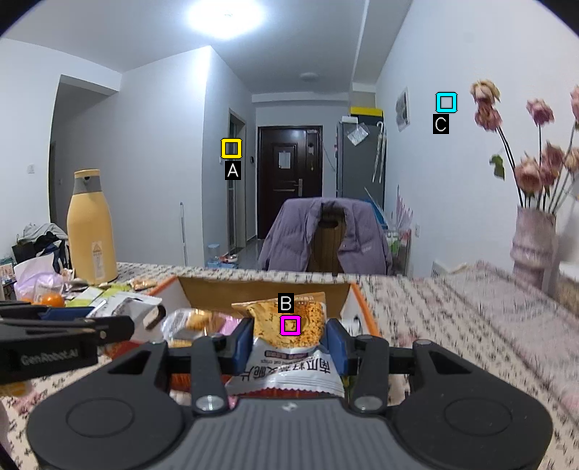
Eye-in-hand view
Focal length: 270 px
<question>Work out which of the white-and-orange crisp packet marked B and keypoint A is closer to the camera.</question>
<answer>white-and-orange crisp packet marked B</answer>
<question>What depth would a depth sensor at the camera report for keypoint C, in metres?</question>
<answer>1.127</answer>
